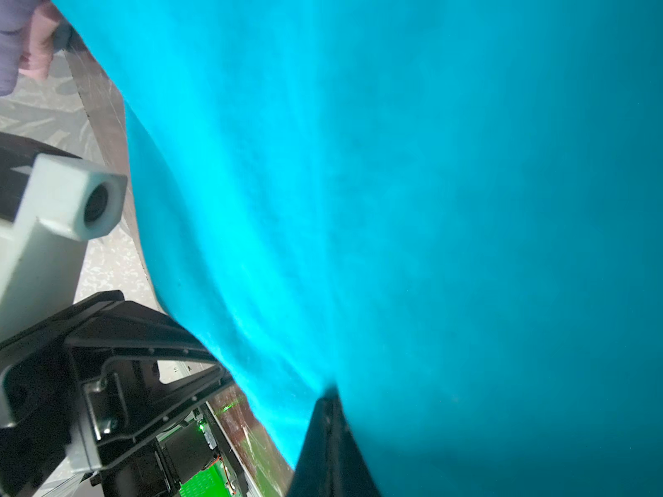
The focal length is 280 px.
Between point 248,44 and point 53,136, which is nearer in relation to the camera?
point 248,44

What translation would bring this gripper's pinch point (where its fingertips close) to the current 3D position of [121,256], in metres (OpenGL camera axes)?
(-0.429, 0.036, -0.475)

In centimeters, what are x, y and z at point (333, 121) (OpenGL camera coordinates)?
(0.0, 2.0, -4.7)

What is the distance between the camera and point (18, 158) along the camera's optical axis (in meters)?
0.105

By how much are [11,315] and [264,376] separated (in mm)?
115

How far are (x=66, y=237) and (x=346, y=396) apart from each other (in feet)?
0.434

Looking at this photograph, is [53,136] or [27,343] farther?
[53,136]

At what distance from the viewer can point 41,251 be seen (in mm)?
119

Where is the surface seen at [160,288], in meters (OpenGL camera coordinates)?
(-0.081, -0.018, -0.132)

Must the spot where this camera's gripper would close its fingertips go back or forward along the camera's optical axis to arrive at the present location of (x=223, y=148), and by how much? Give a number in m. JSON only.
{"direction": "back", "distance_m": 0.029}

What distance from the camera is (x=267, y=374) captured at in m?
0.109

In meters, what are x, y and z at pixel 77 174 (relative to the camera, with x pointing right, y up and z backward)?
(-0.103, 0.028, -0.112)

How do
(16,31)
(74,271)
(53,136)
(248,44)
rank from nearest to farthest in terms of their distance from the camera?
(248,44)
(74,271)
(16,31)
(53,136)

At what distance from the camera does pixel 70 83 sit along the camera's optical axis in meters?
0.456

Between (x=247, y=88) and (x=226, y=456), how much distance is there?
0.490 m

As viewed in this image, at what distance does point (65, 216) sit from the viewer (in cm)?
11.4

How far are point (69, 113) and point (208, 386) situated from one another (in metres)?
0.556

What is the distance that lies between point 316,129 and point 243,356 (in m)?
0.094

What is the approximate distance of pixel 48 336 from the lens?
128 mm

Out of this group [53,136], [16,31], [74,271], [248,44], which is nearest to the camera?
[248,44]

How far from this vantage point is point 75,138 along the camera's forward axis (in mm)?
477

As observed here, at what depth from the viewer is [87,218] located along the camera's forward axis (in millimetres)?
123

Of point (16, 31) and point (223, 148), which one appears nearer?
point (223, 148)

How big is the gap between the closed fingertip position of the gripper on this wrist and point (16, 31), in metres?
0.321

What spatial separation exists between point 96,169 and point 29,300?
0.211 ft

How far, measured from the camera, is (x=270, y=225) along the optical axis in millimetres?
67
